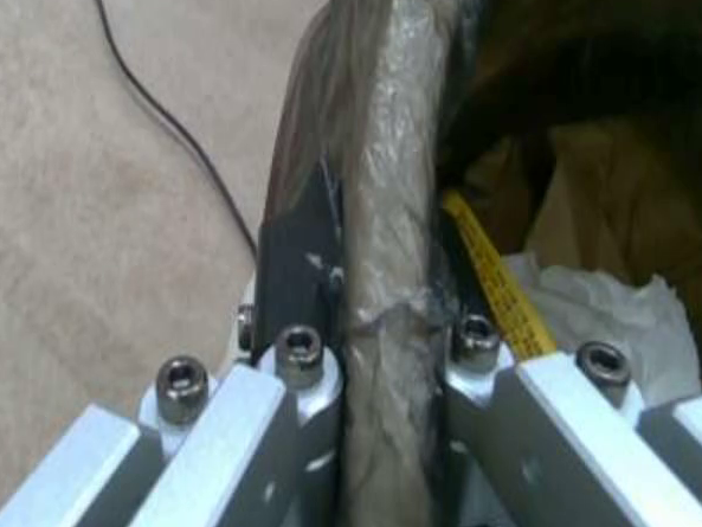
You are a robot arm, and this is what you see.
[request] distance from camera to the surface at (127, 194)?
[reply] 56.3 cm.
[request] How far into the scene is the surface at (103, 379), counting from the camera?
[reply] 47.8 cm.
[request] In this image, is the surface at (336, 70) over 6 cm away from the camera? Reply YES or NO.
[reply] YES.
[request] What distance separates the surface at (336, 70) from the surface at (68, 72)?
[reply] 60.8 cm.
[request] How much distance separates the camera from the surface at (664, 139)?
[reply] 25.3 cm.
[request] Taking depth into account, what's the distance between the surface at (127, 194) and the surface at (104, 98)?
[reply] 11.4 cm.
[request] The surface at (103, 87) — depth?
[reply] 62.4 cm.
